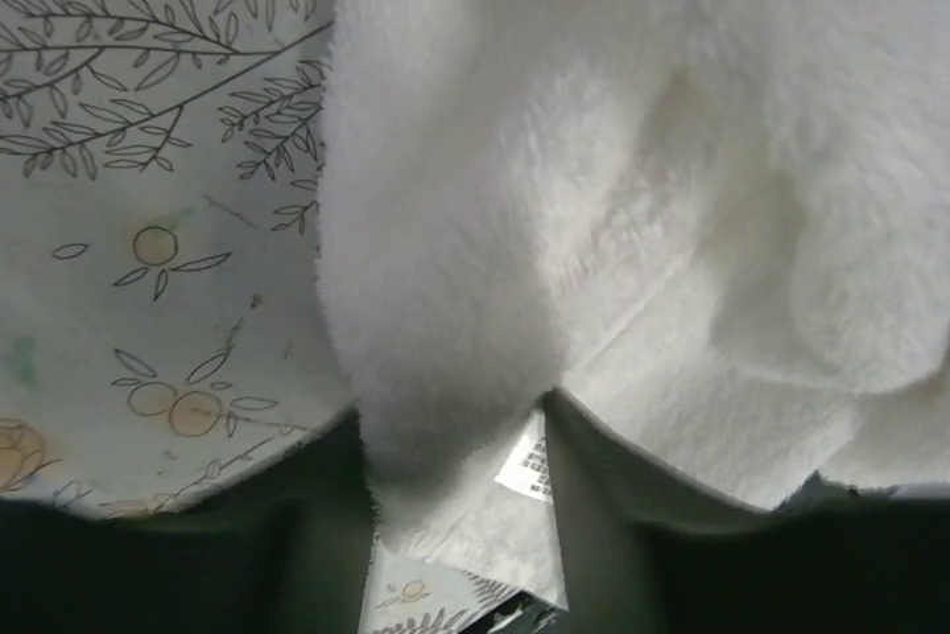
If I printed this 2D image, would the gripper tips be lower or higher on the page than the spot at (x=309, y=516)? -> higher
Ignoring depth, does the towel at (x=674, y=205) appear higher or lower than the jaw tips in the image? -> higher
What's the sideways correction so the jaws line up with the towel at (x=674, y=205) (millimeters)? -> right 45 millimeters
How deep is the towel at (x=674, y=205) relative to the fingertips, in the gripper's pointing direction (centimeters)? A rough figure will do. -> about 2 centimeters
